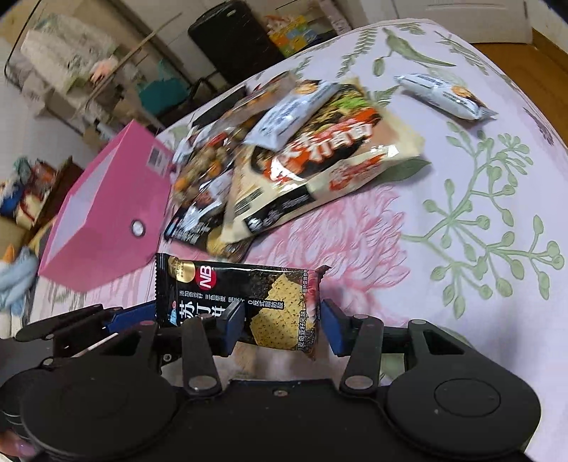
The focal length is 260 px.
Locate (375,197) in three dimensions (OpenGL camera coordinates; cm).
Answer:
(7.6, 3.9, -19.8)

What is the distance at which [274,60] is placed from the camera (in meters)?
1.314

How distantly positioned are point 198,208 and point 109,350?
17.4cm

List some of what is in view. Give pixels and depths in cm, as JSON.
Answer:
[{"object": "black cracker pack", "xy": [260, 287], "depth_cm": 15.2}]

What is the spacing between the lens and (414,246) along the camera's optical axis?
0.170m

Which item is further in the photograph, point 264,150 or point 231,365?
point 264,150

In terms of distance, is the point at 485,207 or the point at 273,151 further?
the point at 273,151

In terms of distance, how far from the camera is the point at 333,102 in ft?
0.704

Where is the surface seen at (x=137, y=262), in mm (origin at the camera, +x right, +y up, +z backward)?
(-194, -21, -324)

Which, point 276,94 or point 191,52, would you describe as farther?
point 191,52

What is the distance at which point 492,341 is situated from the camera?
11.7 cm

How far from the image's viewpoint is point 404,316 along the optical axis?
153 mm

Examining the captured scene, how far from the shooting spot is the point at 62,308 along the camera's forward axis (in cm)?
47.6

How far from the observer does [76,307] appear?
0.430 m

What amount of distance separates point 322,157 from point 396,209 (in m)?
0.068

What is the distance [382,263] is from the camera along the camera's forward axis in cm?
17.7

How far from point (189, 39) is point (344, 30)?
3.183ft

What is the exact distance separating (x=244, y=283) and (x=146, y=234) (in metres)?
0.236
